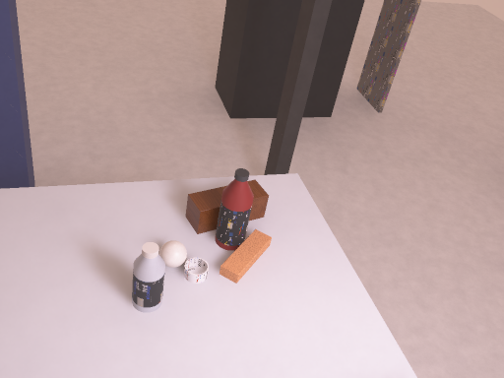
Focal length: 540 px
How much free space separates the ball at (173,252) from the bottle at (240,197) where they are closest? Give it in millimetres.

90

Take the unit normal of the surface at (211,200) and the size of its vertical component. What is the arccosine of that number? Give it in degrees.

0

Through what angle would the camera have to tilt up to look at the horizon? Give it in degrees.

37

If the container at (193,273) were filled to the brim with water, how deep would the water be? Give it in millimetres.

22

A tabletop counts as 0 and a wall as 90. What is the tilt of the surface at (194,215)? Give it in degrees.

90

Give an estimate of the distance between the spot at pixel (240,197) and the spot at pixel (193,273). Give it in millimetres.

189

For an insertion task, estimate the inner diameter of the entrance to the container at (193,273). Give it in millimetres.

45

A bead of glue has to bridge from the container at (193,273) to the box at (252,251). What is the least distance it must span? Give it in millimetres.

25

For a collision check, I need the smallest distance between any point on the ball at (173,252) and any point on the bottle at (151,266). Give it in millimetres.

57

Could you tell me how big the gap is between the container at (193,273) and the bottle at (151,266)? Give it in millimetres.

67

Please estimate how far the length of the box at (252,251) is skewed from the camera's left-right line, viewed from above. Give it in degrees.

60

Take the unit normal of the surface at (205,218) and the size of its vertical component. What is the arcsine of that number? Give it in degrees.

0

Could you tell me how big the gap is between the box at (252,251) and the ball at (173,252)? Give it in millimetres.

75

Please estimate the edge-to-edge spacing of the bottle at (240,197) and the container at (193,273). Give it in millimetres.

77

